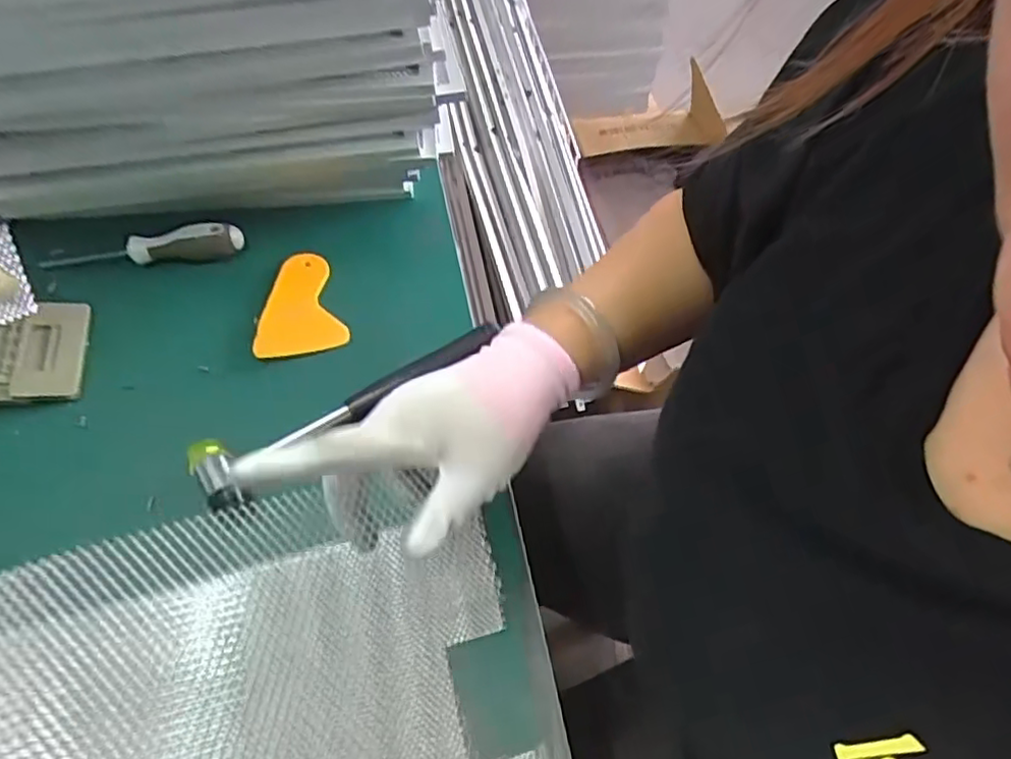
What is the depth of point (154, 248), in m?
0.53
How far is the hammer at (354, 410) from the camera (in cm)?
49.8
